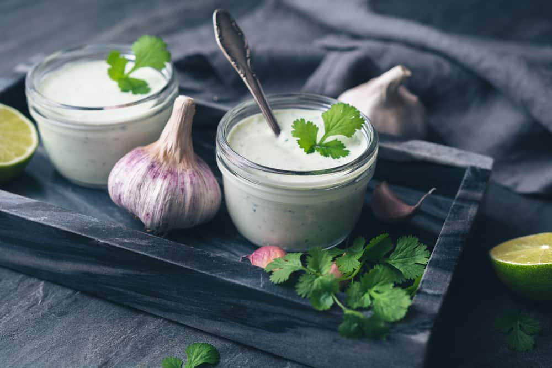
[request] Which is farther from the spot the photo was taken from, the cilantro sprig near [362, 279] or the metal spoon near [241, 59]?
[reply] the metal spoon
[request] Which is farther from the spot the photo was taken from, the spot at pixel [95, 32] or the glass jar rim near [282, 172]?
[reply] the spot at pixel [95, 32]
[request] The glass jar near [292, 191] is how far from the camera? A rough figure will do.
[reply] 512 mm
